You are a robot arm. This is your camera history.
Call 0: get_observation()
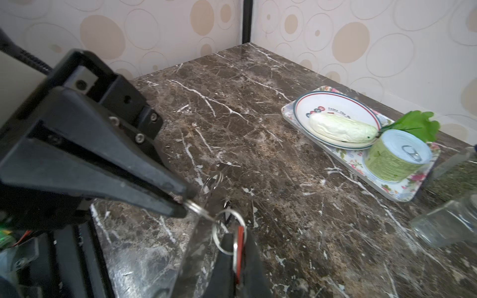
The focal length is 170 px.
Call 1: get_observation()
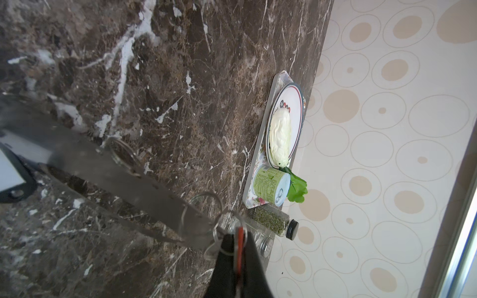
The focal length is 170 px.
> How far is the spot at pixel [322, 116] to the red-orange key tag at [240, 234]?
approx. 61.2cm
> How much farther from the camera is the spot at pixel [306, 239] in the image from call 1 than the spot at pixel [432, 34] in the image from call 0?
21.5cm
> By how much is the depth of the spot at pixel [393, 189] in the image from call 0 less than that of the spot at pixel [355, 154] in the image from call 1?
22.9cm
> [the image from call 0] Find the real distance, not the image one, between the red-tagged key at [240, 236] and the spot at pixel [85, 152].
approx. 9.1cm
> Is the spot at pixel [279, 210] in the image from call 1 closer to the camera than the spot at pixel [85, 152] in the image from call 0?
no
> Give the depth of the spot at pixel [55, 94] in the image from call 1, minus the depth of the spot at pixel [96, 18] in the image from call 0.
-32.2cm
